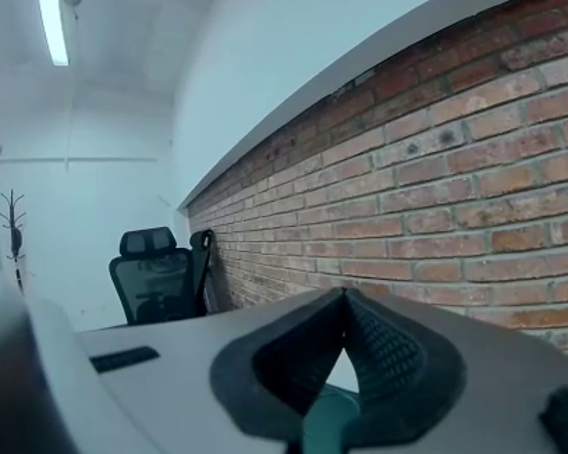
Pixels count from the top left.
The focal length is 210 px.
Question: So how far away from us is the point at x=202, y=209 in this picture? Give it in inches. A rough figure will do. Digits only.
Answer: 84

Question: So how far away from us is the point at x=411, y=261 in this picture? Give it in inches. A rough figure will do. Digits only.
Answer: 18

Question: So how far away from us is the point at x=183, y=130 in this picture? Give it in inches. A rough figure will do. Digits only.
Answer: 82

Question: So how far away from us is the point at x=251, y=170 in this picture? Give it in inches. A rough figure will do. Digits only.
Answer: 43

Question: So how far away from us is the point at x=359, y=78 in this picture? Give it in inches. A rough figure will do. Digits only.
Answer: 18

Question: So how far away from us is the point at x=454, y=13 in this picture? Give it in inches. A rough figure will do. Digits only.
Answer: 7

